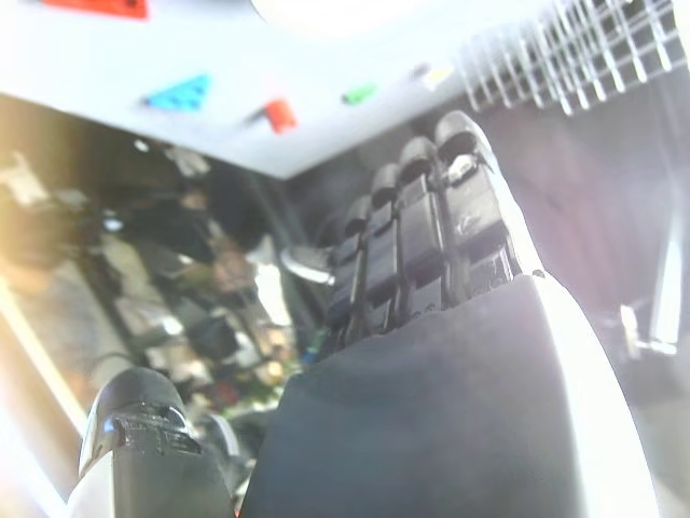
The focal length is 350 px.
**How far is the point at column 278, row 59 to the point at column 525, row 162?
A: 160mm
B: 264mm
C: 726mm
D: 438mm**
C

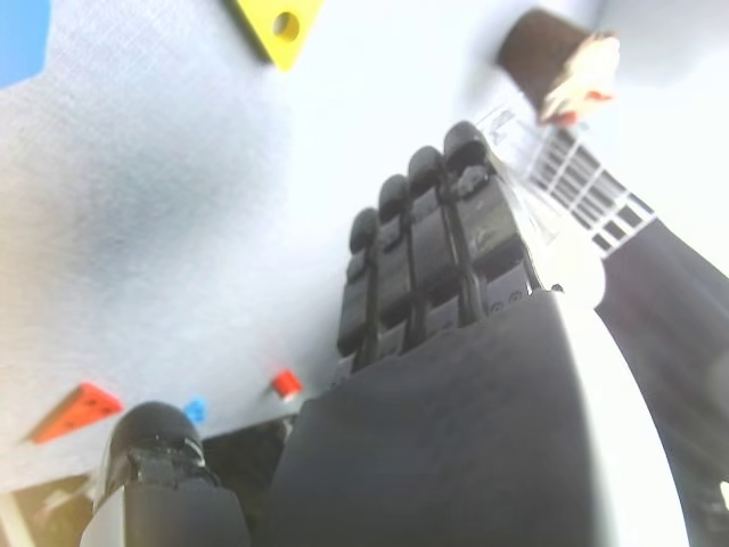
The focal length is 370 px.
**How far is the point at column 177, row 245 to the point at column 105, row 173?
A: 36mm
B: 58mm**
B

